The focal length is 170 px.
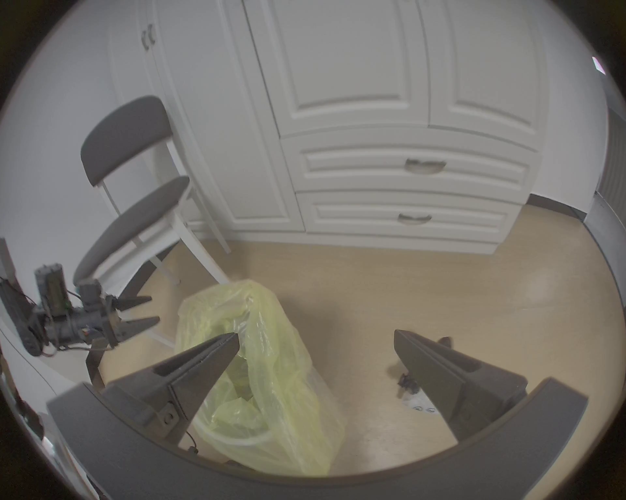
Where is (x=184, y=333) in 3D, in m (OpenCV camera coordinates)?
(-0.240, 0.155, 0.246)

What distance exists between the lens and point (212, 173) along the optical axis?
22.42 inches

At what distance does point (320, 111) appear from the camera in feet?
1.15

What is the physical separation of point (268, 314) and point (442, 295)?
534 millimetres

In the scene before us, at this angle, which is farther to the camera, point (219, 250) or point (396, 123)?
point (219, 250)

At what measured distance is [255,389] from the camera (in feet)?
0.53

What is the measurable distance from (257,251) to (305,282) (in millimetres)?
316

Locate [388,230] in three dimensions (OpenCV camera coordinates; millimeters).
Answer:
(267, -71, 568)

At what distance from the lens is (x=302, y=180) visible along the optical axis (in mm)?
512

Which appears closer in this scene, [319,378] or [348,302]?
[319,378]

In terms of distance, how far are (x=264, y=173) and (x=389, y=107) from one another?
0.42 metres

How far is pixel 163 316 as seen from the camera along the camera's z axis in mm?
592

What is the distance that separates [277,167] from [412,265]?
57.7 centimetres

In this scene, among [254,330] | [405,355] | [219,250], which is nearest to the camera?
[405,355]

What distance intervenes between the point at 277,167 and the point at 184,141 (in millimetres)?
415

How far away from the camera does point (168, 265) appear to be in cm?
86.5

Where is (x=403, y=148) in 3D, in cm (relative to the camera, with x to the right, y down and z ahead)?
(23.1, -26.2, 36.0)

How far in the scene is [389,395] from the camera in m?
0.31

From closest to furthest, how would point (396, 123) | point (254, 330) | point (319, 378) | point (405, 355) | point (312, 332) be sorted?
point (405, 355) → point (254, 330) → point (396, 123) → point (319, 378) → point (312, 332)

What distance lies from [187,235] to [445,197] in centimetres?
69.5

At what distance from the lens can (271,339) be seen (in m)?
0.20

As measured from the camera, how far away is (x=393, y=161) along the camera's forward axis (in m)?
0.39

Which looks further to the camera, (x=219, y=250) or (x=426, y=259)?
(x=219, y=250)
